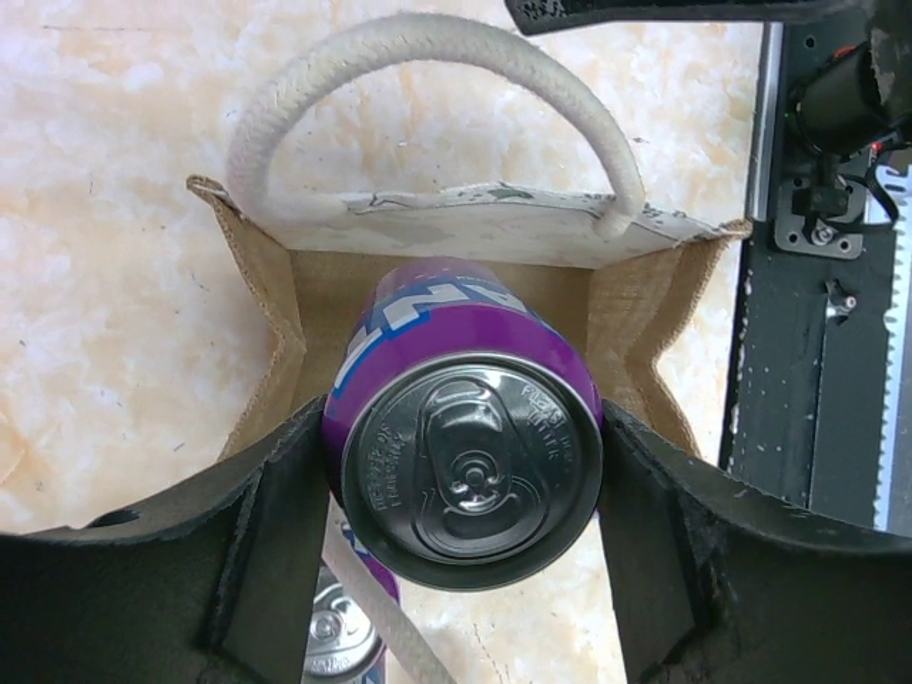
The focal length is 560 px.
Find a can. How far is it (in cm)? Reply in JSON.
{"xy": [463, 412], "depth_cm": 10.8}
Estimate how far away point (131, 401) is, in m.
0.34
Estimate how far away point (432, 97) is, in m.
0.37
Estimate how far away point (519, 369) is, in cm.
10.9
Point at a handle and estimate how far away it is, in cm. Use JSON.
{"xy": [401, 39], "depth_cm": 12.2}
